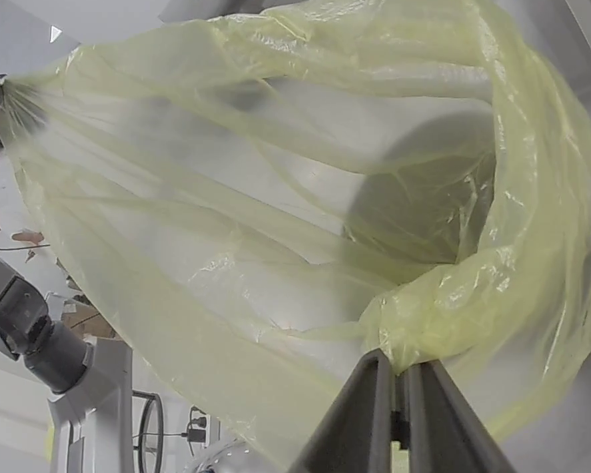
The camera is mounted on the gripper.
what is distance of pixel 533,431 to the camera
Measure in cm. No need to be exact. 31cm
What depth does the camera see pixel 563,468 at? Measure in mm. 268mm
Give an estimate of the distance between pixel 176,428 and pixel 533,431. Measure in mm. 1435mm
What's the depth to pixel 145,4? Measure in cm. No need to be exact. 209cm
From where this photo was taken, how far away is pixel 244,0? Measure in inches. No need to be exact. 14in
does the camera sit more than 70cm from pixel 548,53 no
